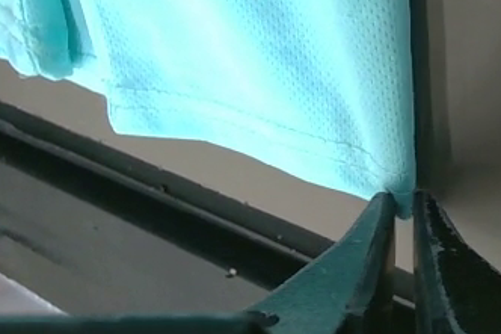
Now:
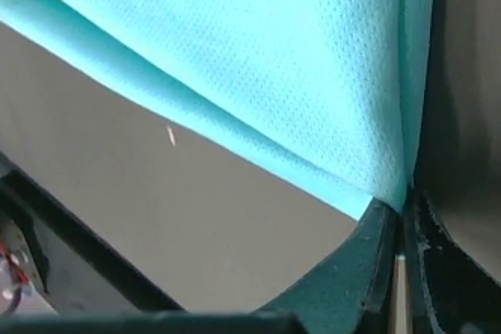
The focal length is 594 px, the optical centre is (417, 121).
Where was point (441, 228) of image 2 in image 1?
on the gripper
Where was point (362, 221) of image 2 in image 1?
on the gripper
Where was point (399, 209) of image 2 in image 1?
on the gripper
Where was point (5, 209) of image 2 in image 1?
out of view
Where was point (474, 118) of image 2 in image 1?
moved
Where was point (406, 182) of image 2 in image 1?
moved
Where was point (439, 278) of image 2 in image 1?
on the gripper
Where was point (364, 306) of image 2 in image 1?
on the gripper
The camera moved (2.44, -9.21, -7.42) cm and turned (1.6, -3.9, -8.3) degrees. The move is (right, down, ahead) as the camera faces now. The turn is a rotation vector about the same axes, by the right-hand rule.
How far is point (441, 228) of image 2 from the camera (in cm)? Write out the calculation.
In image 1: it moves with the camera, so can't triangulate
Estimated depth ≈ 11.4 cm
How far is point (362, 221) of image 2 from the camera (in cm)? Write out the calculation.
In image 1: it moves with the camera, so can't triangulate
Estimated depth ≈ 11.9 cm
